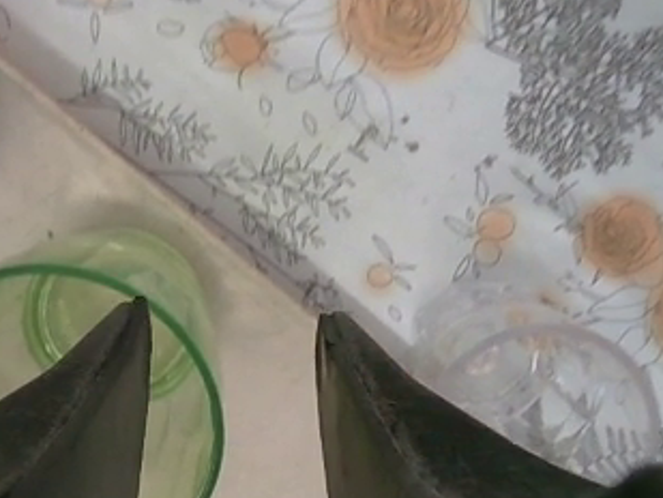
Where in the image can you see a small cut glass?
(550, 393)

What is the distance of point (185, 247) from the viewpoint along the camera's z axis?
0.925ft

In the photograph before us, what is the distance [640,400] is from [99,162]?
0.194 m

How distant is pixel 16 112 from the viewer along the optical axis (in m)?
0.268

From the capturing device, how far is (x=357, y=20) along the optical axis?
271 mm

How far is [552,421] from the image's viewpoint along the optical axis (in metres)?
0.304

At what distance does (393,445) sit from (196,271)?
0.204 m

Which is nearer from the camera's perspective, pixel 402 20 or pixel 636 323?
pixel 402 20

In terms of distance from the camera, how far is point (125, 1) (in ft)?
0.867

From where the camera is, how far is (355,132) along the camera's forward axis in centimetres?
28.0

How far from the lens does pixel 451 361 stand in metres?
0.295

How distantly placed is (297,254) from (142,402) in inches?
6.32

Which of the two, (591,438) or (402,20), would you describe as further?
(591,438)

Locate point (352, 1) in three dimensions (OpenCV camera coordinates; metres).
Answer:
(0.006, -0.079, 0.270)

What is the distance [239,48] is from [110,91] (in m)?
0.045

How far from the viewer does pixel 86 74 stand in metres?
0.269

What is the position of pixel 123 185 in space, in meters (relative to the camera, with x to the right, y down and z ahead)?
(-0.070, -0.021, 0.276)

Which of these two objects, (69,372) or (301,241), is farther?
(301,241)
